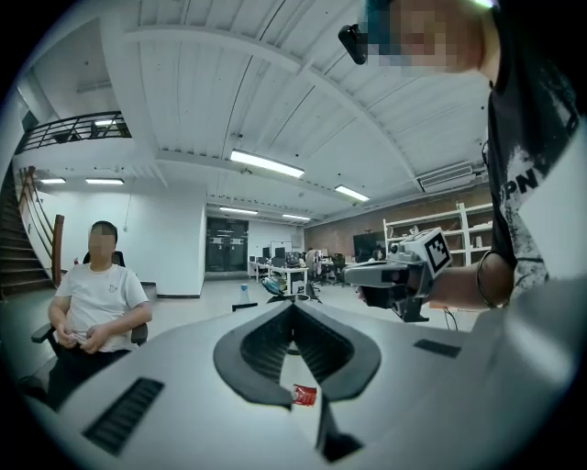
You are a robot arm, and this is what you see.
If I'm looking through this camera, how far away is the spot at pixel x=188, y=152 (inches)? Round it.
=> Approx. 76 inches
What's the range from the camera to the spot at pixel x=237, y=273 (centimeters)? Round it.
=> Approx. 498 centimeters
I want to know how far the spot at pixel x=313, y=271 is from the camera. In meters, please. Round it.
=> Approx. 3.79 meters
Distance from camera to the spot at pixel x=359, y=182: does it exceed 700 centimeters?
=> No
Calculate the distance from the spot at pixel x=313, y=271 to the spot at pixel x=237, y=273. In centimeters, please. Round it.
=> Approx. 299 centimeters
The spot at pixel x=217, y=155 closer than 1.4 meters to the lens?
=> No
